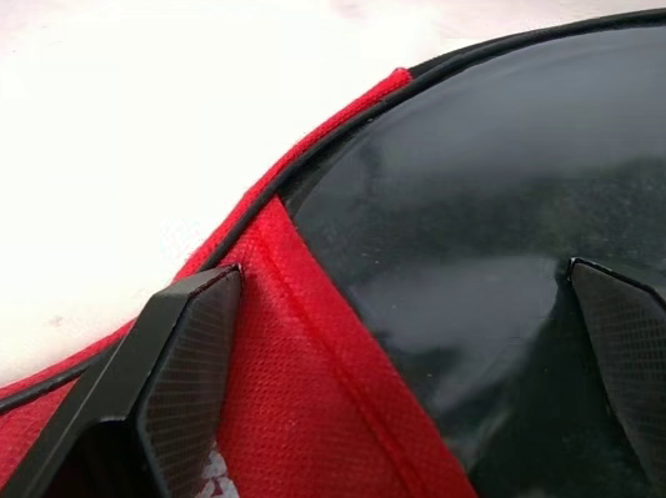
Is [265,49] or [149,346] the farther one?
[265,49]

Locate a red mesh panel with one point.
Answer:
(299, 352)

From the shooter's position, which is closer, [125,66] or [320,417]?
[320,417]

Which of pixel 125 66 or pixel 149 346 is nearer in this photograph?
pixel 149 346

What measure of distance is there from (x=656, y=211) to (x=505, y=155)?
36 millimetres

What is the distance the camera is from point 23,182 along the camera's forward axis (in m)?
0.123

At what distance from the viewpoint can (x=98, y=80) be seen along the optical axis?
13.6cm

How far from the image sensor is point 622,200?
0.107 m

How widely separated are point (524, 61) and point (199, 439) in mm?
110

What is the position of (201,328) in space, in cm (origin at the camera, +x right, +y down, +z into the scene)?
(-2.1, 1.3, 7.9)

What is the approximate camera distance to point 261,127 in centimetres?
12.7

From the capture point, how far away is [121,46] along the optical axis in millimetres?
141

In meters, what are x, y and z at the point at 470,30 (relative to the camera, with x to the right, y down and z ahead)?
(0.040, -0.063, 0.139)

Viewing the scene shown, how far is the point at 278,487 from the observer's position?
0.087 m

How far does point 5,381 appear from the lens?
0.338 ft

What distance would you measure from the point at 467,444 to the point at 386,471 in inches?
0.65

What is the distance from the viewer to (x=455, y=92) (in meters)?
0.115

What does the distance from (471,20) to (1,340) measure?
0.144 m
